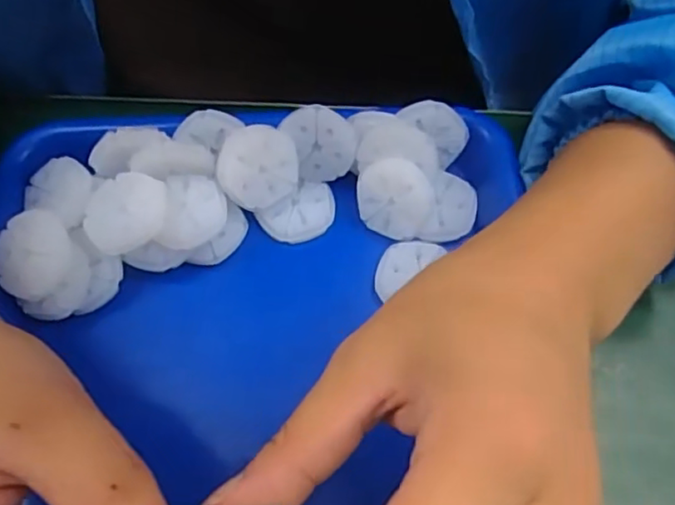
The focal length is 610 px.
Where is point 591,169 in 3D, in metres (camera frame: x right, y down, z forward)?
(0.094, -0.031, 0.226)

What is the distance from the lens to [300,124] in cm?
28.7

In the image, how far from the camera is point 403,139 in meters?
0.28

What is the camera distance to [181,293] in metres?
0.31

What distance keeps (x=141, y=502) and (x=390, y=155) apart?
0.18m

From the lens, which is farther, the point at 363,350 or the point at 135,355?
the point at 135,355

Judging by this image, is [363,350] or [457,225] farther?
[457,225]

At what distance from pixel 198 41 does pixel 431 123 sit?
141mm

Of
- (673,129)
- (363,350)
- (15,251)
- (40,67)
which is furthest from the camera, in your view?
(40,67)

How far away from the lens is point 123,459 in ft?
0.51

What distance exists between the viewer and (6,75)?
13.32 inches

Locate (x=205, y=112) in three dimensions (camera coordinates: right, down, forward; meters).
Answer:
(-0.063, -0.067, 0.292)

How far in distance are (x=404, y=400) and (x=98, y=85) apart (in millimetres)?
276

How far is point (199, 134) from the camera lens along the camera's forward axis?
0.29 metres

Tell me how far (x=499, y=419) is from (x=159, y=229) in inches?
6.91

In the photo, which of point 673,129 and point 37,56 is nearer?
point 673,129

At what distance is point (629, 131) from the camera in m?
0.24

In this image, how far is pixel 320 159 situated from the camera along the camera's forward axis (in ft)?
0.98

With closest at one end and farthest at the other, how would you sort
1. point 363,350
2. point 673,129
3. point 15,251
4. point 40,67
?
point 363,350 → point 673,129 → point 15,251 → point 40,67

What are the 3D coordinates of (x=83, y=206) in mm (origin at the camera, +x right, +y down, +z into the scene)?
(-116, -21, 279)

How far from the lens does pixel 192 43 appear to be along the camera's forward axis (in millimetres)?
339

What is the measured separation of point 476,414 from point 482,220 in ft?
0.55

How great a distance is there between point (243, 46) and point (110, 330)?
0.17 meters
